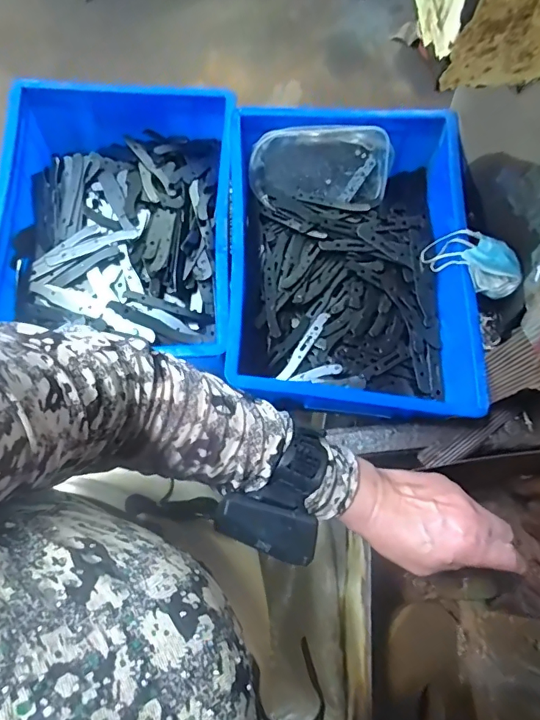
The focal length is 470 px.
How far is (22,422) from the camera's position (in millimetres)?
194

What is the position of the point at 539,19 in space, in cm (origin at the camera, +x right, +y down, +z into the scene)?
(15.4, -19.5, 27.8)

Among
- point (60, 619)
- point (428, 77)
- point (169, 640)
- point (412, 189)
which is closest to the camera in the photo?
point (60, 619)

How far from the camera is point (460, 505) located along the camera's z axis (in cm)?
36.6

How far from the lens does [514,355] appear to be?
496mm

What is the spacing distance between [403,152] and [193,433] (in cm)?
59.6

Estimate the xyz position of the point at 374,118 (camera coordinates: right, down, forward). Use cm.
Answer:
(14.3, -32.9, 65.1)

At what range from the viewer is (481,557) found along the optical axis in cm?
35.0

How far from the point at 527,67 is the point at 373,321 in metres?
0.36

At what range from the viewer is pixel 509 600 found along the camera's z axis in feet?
1.84

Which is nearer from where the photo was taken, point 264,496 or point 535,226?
point 264,496

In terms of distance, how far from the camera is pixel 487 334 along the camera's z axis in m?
0.63

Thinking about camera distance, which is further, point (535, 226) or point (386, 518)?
point (535, 226)

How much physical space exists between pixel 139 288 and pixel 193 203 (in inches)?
5.89

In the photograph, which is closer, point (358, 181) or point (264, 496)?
point (264, 496)

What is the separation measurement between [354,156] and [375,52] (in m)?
1.35

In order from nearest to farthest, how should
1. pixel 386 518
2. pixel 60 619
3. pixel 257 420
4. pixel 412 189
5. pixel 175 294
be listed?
pixel 60 619
pixel 257 420
pixel 386 518
pixel 175 294
pixel 412 189

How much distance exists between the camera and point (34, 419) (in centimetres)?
20.2

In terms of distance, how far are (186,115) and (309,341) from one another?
1.291 feet

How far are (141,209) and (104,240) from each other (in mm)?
67

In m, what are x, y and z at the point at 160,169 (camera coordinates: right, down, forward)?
(-0.156, -0.270, 0.668)

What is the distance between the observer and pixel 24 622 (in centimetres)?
14.8

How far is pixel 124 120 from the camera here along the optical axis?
699 mm
